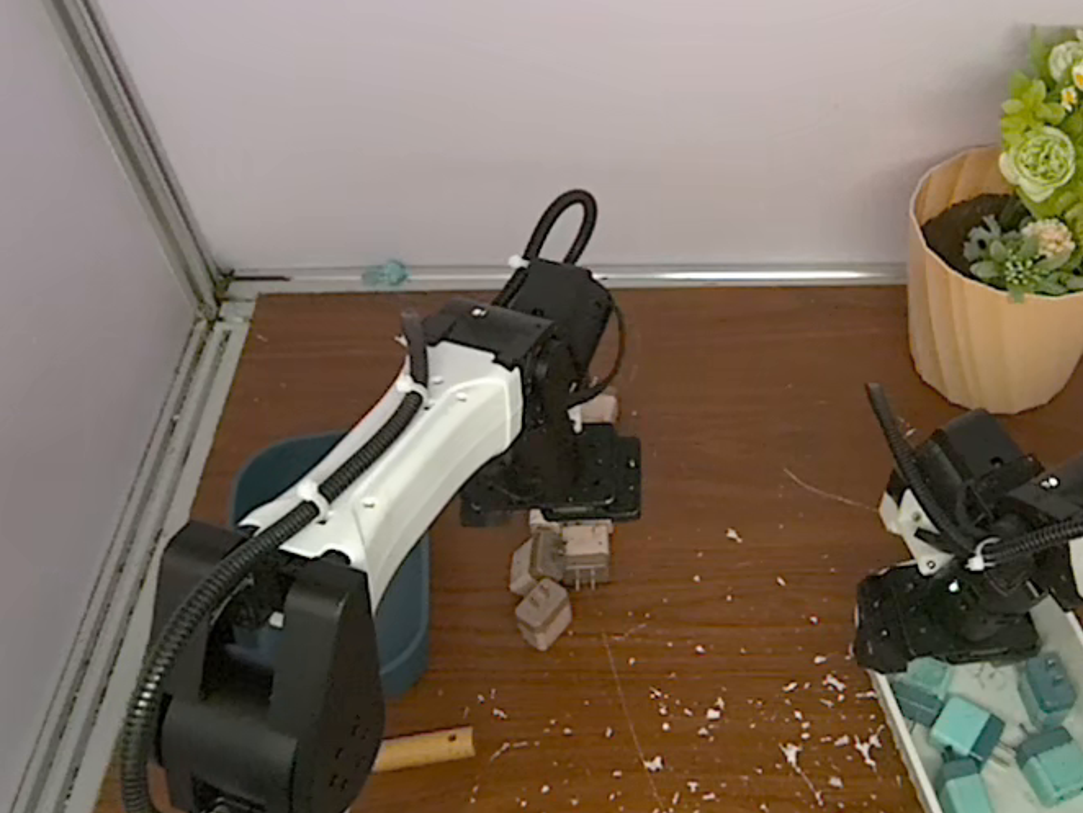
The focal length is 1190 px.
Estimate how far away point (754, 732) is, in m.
0.925
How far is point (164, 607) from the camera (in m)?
0.523
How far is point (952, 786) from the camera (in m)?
0.853
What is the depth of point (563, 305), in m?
0.771
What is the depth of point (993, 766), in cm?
89.1
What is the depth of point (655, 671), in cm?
95.4
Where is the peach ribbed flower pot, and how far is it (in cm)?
(979, 344), 103.1 cm
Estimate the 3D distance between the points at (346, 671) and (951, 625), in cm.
42.8
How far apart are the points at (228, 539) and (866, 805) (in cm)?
54.7
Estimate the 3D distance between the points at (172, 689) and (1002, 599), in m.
0.479
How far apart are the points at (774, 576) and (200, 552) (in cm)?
57.3
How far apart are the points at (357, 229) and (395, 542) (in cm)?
73.5
